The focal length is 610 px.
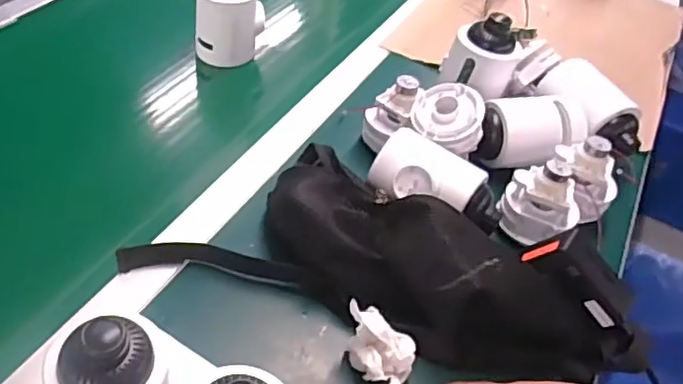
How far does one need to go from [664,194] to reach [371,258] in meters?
1.585

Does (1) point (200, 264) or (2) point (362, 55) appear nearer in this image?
(1) point (200, 264)

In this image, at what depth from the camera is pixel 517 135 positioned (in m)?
0.663

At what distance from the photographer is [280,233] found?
564 millimetres

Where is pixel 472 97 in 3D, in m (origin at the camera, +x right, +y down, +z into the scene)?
(0.127, -0.095, 0.623)

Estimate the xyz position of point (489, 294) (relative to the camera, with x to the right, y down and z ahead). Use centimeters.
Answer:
(11.8, 8.3, 52.2)

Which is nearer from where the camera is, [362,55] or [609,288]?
[609,288]

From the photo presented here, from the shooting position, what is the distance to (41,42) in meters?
0.856

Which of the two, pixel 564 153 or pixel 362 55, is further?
pixel 362 55

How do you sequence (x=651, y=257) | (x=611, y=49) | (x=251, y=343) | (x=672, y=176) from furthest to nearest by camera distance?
1. (x=672, y=176)
2. (x=651, y=257)
3. (x=611, y=49)
4. (x=251, y=343)

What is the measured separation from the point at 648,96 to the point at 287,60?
1.391 metres

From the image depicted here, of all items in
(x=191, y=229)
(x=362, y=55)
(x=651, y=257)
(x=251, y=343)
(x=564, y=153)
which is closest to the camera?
(x=251, y=343)

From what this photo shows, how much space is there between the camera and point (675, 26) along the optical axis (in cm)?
100.2

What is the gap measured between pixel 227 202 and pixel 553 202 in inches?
12.22

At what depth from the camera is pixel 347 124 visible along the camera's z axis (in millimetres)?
730

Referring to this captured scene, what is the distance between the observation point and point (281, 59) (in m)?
2.063

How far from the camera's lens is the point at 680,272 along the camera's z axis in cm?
133.5

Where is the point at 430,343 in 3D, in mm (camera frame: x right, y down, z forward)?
(72, 126, 528)

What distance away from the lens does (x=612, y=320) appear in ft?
1.717

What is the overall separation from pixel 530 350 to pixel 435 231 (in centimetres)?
12.4

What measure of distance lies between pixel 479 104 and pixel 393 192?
0.419 ft

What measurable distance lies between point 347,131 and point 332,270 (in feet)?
0.783

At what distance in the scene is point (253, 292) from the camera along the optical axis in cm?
54.4
